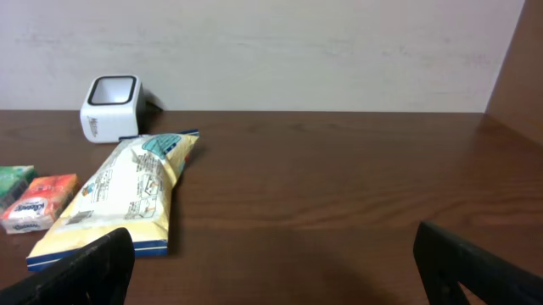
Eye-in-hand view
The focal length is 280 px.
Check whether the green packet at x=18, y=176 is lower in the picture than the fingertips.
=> No
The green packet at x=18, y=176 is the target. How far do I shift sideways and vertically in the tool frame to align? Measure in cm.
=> Left by 31.8 centimeters, down by 10.1 centimeters
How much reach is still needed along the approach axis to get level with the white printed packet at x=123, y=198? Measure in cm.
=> 18.1 centimeters
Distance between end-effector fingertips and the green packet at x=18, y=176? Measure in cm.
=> 40.3 centimeters
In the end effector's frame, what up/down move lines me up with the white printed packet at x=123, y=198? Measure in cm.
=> Down by 10.2 centimeters
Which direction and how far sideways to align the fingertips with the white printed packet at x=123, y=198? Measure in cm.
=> Left by 16.2 centimeters
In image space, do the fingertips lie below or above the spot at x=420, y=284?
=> Above
